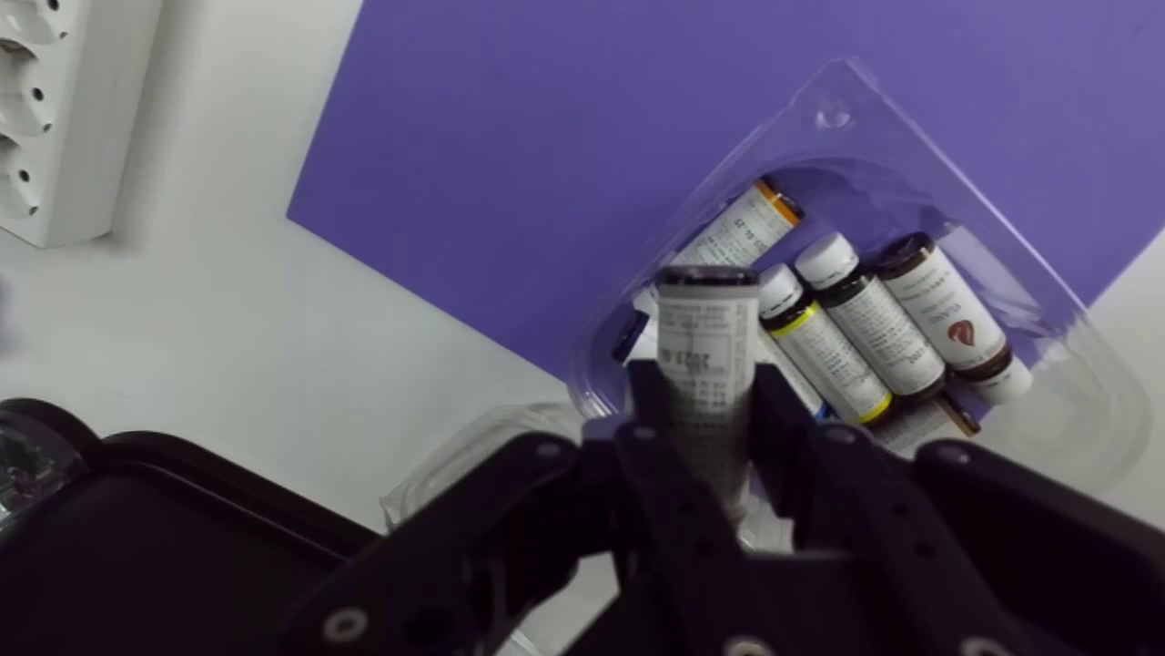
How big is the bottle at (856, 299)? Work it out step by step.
Physical size ≈ 8.1 cm
Edge pixels: (812, 245), (933, 394)
Apparent size = sqrt((933 - 812)^2 + (394 - 245)^2) = 192 px
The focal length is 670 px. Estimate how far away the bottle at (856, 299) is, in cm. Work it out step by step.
Distance = focal length * physical size / apparent size = 670 * 8.1 / 192 = 28.3 cm
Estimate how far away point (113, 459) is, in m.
0.391
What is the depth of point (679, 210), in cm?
29.2
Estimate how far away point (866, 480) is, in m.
0.108
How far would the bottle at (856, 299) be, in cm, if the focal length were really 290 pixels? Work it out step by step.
Distance = focal length * physical size / apparent size = 290 * 8.1 / 192 = 12.2 cm
